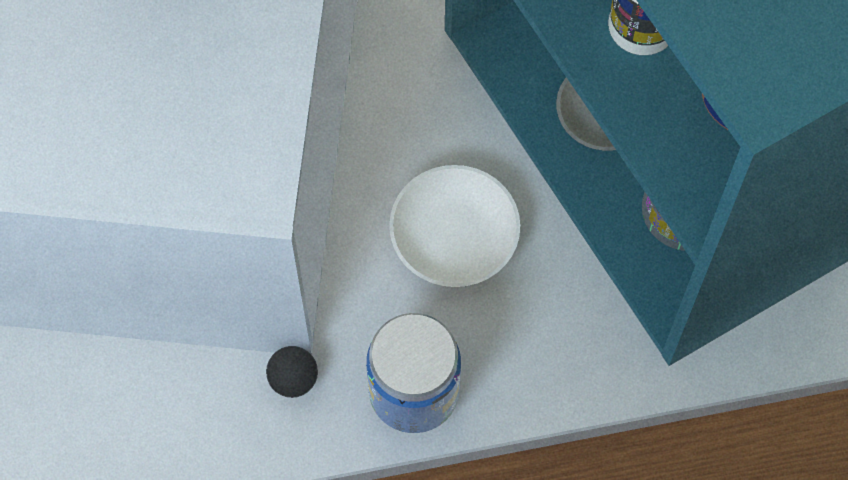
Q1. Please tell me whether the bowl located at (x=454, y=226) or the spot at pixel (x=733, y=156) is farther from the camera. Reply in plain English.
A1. The bowl located at (x=454, y=226) is deeper.

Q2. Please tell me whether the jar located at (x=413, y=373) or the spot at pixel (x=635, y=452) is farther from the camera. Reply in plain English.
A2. The spot at pixel (x=635, y=452) is deeper.

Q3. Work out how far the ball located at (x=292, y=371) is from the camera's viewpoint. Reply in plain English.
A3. Estimated at 5 feet.

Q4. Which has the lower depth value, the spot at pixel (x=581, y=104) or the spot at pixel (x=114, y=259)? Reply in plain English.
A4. The nearer one is the spot at pixel (x=114, y=259).

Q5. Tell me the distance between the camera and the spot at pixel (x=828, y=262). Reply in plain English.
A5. Around 5 feet.

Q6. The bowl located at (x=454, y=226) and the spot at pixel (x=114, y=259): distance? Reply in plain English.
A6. The distance is about 1 foot.

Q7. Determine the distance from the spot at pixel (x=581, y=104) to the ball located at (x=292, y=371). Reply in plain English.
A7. They're about 1 foot apart.

